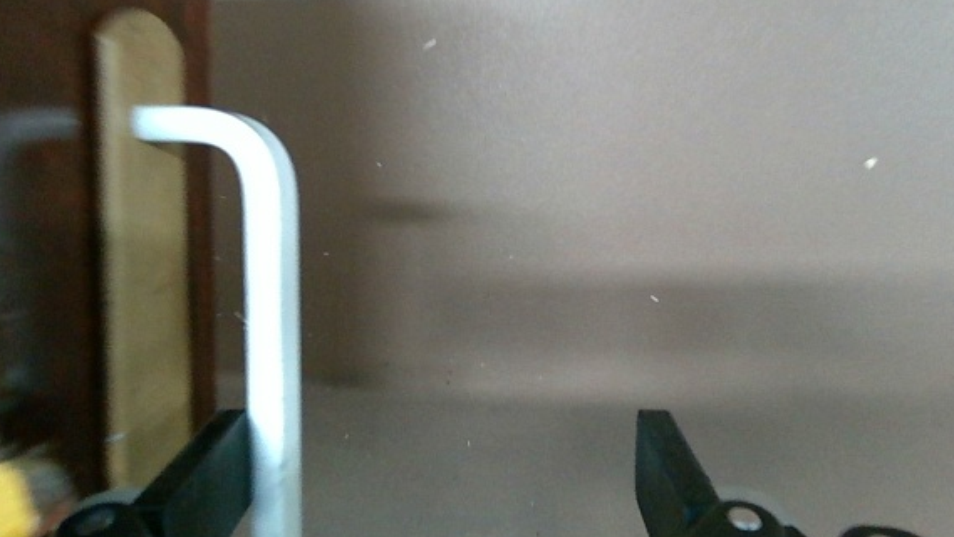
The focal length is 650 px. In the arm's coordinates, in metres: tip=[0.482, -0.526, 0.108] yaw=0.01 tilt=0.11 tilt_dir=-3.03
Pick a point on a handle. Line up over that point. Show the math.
Handle: at (260, 160)
Spot straight below the gripper: (494, 304)
Error right in the picture: about -0.036 m
Error up in the picture: about 0.071 m
Picture right, in the arm's axes = (cos(yaw), sin(yaw)) = (cos(0.01), sin(0.01)) = (1.000, 0.010)
Picture up, in the arm's axes = (-sin(yaw), cos(yaw)) = (-0.010, 1.000)
Move = error right * picture right + error up * picture up = -0.036 * (1.000, 0.010) + 0.071 * (-0.010, 1.000) = (-0.037, 0.071) m
New position = tip + move = (0.482, -0.526) + (-0.037, 0.071) = (0.445, -0.455) m
Length of the move = sqrt((-0.037)^2 + 0.071^2) = 0.080 m
Lined up before the move (within 0.02 m)? 0.080 >= 0.02, so no
